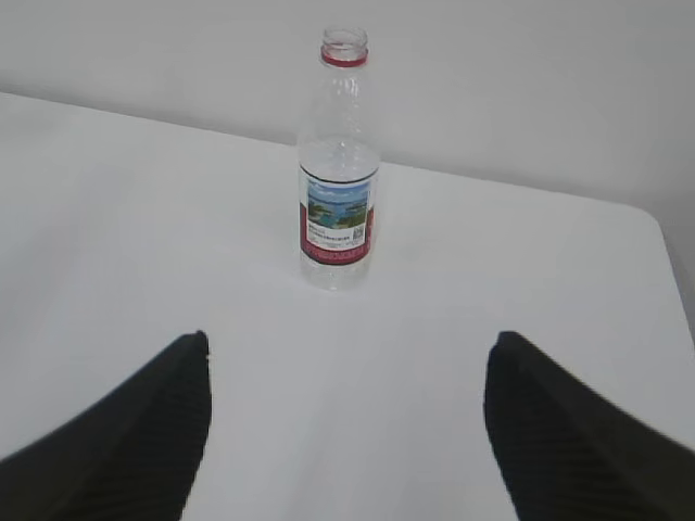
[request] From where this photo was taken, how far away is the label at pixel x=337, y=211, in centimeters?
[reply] Approx. 40.7 cm
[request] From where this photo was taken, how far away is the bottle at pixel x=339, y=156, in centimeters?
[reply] Approx. 37.9 cm
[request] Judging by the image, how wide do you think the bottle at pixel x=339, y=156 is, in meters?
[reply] Approx. 0.059 m
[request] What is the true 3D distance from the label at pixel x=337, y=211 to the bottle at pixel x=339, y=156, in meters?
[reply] Approx. 0.047 m
